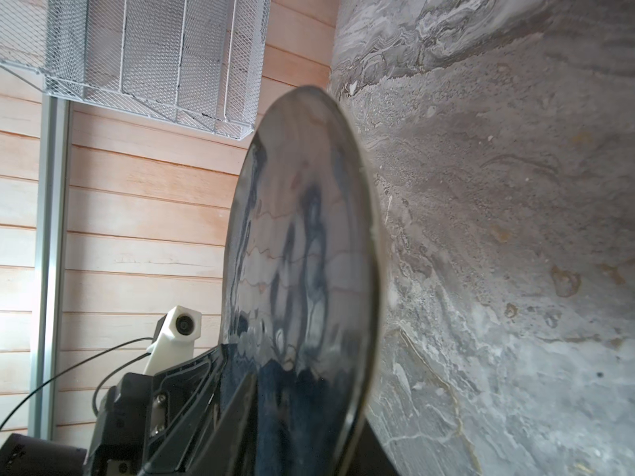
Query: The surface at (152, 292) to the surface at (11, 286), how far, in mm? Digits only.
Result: 214
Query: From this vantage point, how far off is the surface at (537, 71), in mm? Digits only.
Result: 183
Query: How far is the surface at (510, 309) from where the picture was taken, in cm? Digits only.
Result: 18.4
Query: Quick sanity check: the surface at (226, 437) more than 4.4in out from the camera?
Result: no
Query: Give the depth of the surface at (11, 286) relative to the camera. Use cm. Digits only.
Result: 39.8
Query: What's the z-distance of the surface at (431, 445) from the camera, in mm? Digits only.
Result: 227
